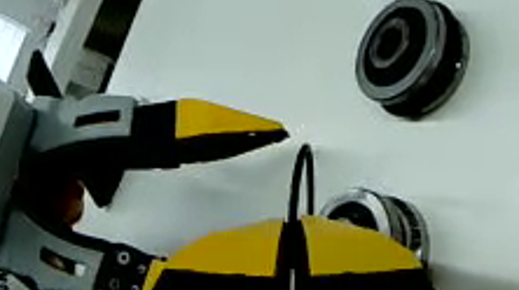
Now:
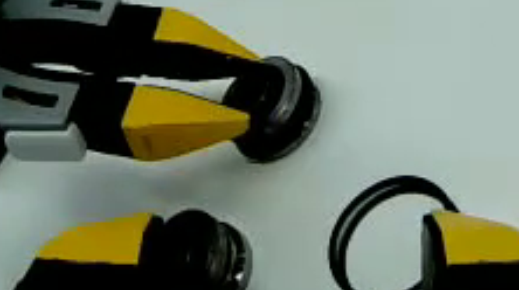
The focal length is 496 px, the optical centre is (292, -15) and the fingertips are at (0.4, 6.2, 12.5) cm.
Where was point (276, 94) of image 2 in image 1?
[419, 40]
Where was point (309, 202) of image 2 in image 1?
[486, 148]
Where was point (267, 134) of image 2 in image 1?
[420, 85]
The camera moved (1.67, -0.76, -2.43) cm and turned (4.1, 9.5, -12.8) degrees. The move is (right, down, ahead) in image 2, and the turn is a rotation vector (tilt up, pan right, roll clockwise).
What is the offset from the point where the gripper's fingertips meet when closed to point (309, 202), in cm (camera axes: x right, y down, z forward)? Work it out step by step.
Same point in image 1: (486, 148)
Lens distortion: too large to triangulate
Depth by eye ≈ 16.8 cm
Right of the camera ≈ 0.6 cm
Down from the camera ≈ 7.9 cm
Offset = (right, down, depth) - fingertips = (0.6, 7.9, 16.8) - (0.4, 6.2, 12.5) = (0.2, 1.7, 4.3) cm
If I closed now, would that point be between the fingertips? no
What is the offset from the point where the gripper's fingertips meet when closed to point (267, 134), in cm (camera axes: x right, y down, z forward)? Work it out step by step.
Same point in image 1: (420, 85)
Lens distortion: too large to triangulate
Depth by eye ≈ 18.5 cm
Right of the camera ≈ -1.0 cm
Down from the camera ≈ 5.7 cm
Offset = (right, down, depth) - fingertips = (-1.0, 5.7, 18.5) - (0.4, 6.2, 12.5) = (-1.4, -0.5, 6.0) cm
If I closed now, would that point be between the fingertips? no
